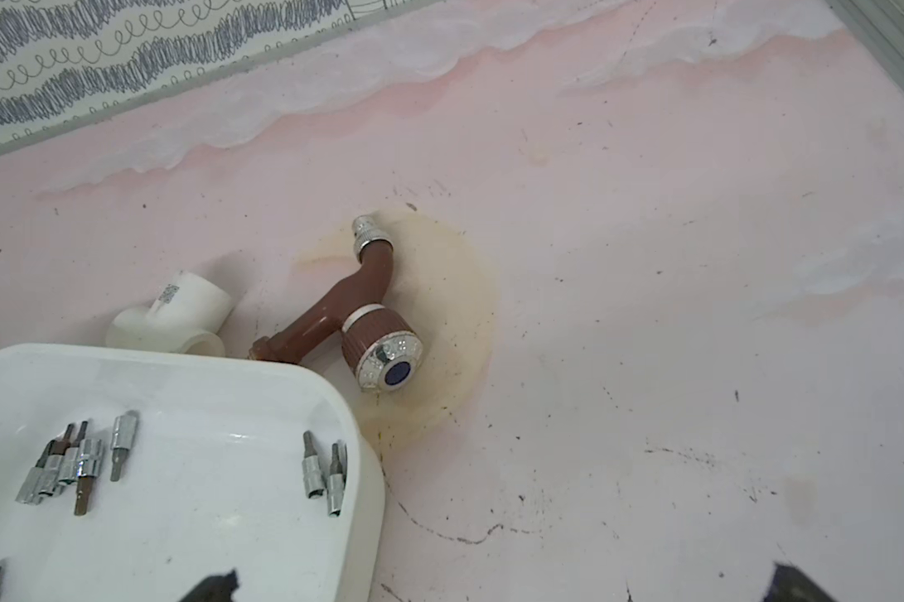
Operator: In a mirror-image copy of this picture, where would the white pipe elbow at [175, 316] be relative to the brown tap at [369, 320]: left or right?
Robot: right
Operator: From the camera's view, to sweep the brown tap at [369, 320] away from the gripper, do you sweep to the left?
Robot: yes
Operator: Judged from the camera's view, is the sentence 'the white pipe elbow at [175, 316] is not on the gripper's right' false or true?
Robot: true
